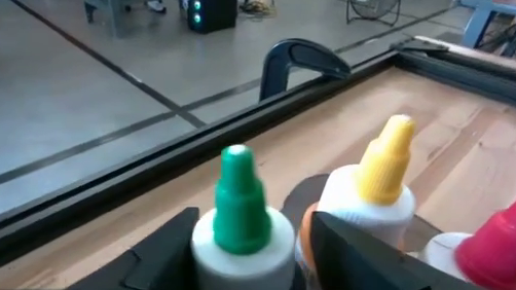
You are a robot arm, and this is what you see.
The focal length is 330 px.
The off-center distance of the green cap seen at column 242, row 219 from the gripper centerline is 8 millimetres left.
